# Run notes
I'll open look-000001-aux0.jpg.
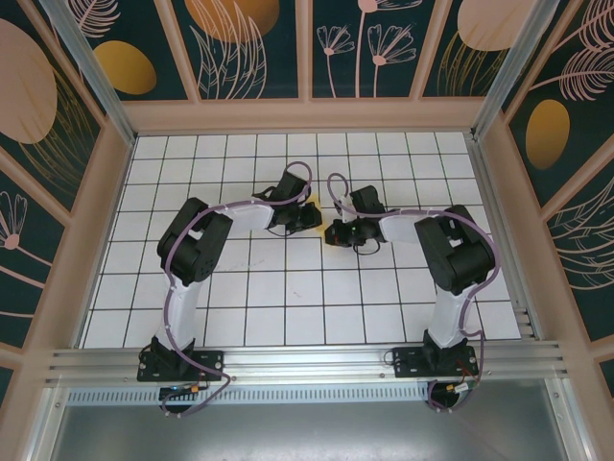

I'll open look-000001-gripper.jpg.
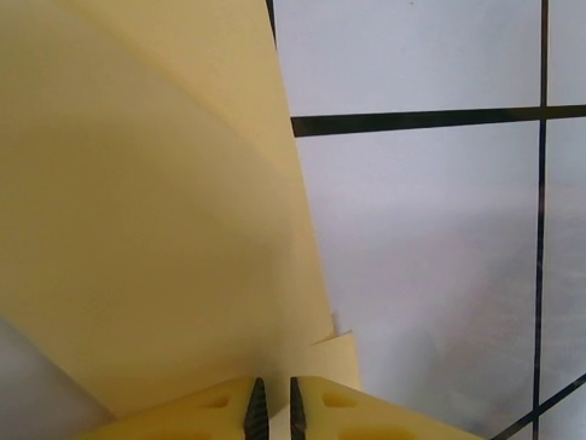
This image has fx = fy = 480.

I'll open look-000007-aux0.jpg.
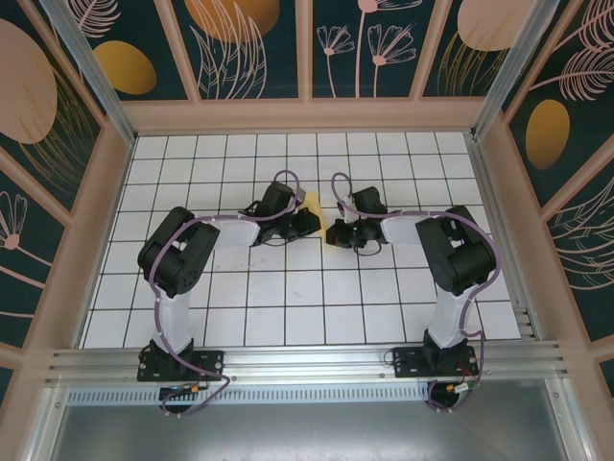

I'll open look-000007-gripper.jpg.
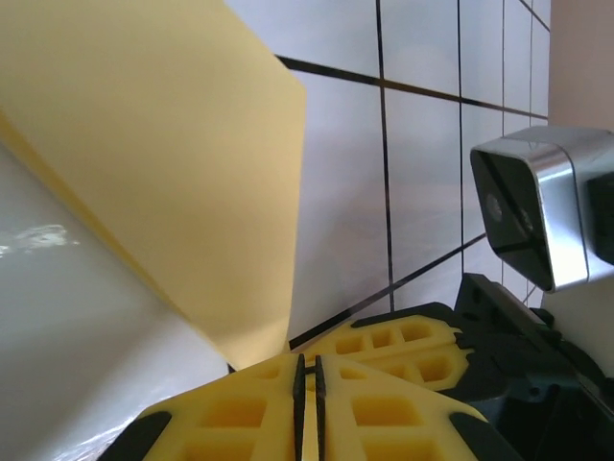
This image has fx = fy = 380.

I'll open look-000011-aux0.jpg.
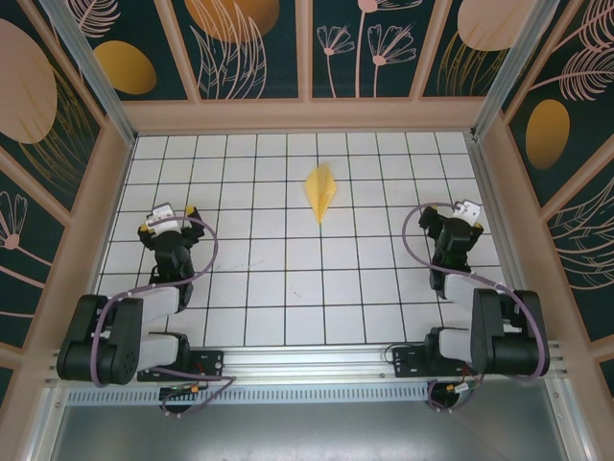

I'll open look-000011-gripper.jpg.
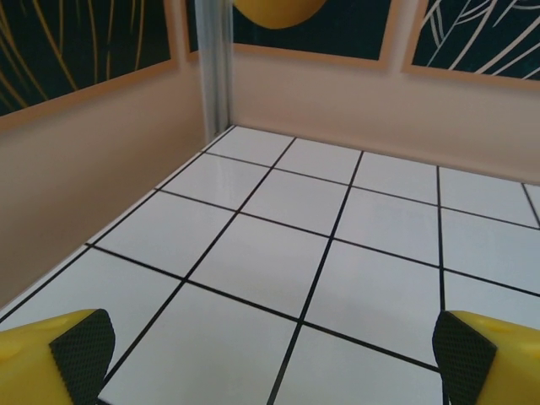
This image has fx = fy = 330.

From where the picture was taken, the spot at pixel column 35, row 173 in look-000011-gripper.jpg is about 28.5 cm away.
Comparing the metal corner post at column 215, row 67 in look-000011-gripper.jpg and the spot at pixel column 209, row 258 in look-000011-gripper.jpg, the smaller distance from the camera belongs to the spot at pixel column 209, row 258 in look-000011-gripper.jpg.
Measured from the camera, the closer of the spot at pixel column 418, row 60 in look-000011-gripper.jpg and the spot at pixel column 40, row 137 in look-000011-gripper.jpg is the spot at pixel column 40, row 137 in look-000011-gripper.jpg.
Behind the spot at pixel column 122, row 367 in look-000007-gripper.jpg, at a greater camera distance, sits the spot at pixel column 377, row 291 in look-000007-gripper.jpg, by 8.9 cm.
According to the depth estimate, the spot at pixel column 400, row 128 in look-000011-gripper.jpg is 47.3 cm from the camera.
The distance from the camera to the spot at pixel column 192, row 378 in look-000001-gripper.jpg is 8.4 cm.
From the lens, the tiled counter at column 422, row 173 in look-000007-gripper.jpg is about 21.3 cm away.
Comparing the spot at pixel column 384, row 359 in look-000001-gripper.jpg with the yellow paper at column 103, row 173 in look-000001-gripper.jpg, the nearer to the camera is the yellow paper at column 103, row 173 in look-000001-gripper.jpg.
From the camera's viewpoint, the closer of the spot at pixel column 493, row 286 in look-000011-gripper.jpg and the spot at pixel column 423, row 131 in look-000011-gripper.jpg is the spot at pixel column 493, row 286 in look-000011-gripper.jpg.
